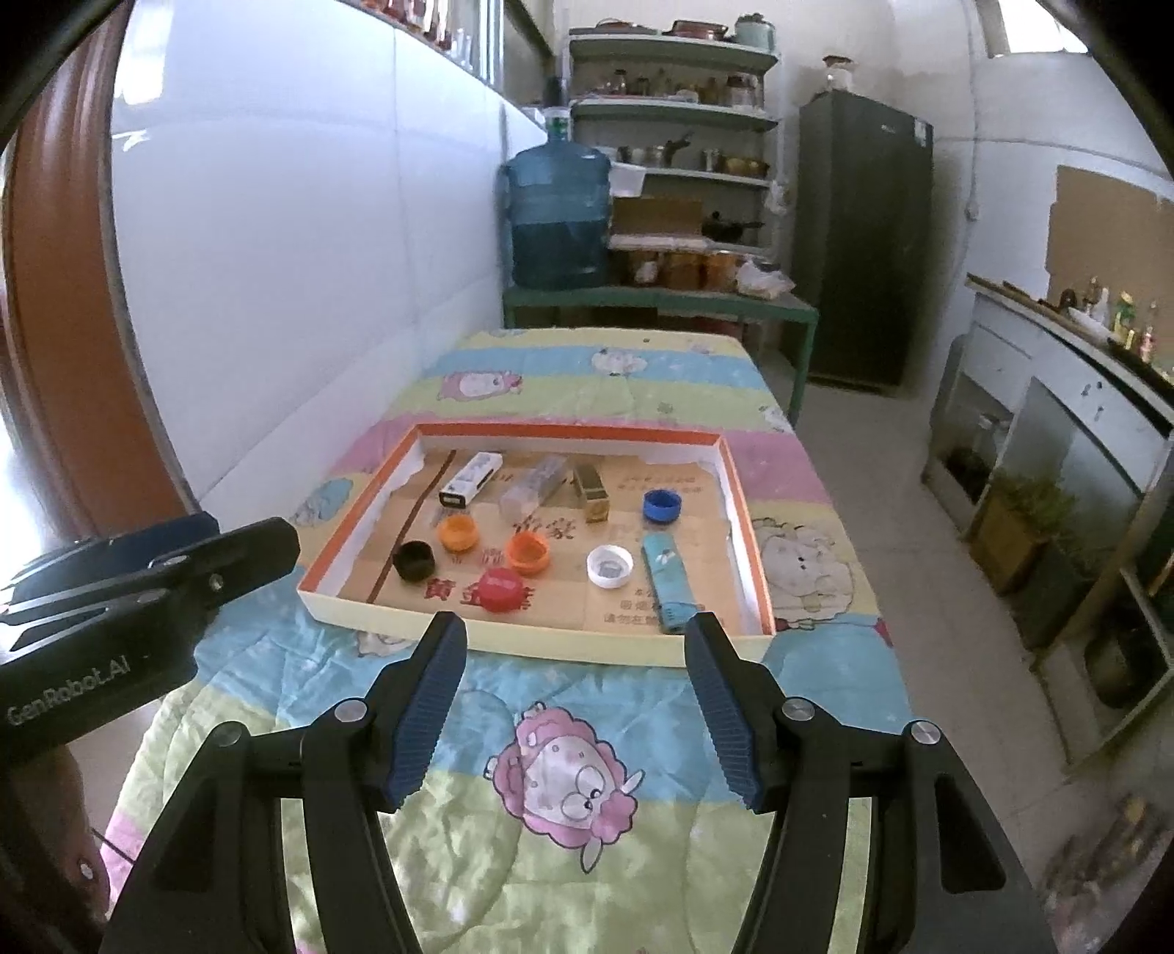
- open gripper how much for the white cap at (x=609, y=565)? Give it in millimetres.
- ~32 mm
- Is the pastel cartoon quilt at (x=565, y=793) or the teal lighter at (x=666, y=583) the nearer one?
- the pastel cartoon quilt
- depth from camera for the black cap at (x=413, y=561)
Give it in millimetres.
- ~312 mm
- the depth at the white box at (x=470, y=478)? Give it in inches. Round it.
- ~15 in
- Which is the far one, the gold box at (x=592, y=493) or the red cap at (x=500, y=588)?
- the gold box
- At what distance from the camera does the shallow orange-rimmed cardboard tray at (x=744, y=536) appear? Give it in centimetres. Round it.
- ~31 cm
